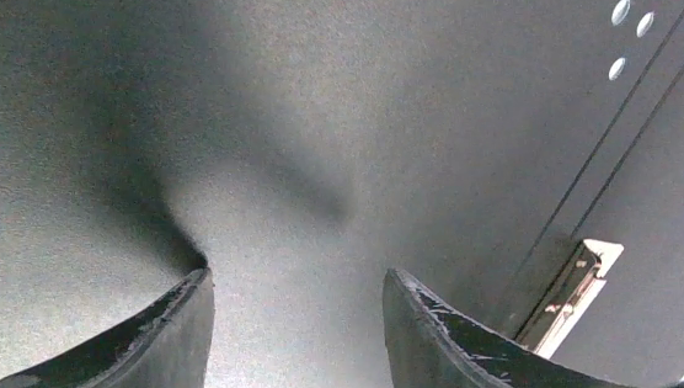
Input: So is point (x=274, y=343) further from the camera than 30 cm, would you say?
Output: No
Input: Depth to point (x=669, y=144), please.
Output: Approximately 22.7 cm
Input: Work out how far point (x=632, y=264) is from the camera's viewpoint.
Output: Approximately 26.9 cm
